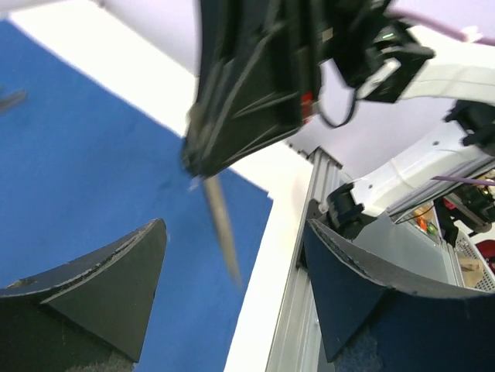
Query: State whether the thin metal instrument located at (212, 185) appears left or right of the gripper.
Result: left
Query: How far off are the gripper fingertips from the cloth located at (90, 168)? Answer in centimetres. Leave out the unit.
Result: 40
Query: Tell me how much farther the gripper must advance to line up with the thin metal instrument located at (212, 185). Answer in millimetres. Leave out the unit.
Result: 31
